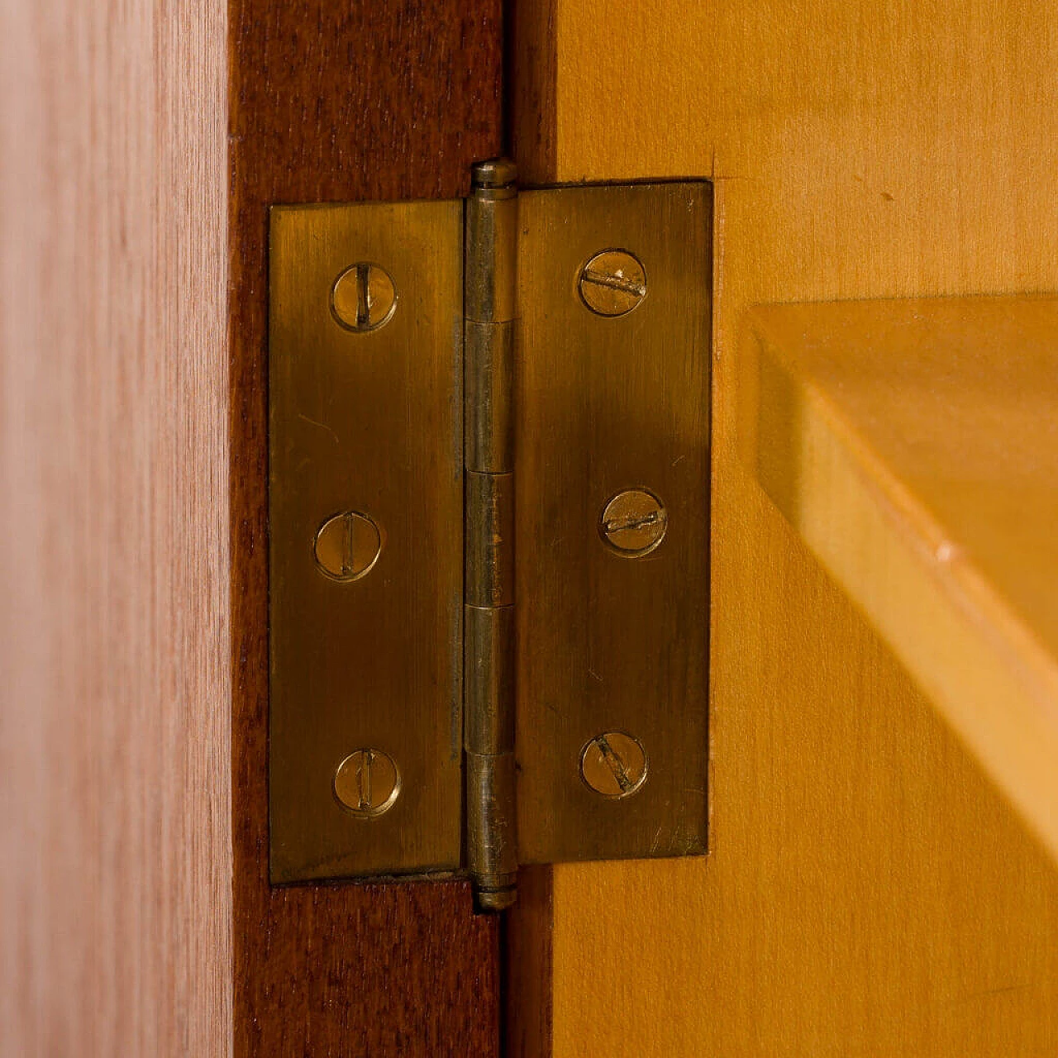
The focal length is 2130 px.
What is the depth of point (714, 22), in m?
0.195
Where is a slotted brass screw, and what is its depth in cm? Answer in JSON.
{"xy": [367, 783], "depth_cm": 20.2}
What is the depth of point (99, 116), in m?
0.218
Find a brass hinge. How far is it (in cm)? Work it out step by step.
Pixel: (491, 530)
Endpoints: (480, 906), (512, 165)
Size in the image = sqrt((512 - 480)^2 + (906 - 165)^2) = 742 px
Actual size: about 6.9 cm
Depth = focal length * actual size / size in the image = 2130 * 6.9 / 742 = 19.8 cm
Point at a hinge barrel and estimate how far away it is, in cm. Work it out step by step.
Pixel: (490, 536)
Endpoints: (490, 907), (495, 161)
Size in the image = sqrt((495 - 490)^2 + (907 - 161)^2) = 746 px
Actual size: about 6.9 cm
Depth = focal length * actual size / size in the image = 2130 * 6.9 / 746 = 19.7 cm
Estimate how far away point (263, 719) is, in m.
0.199
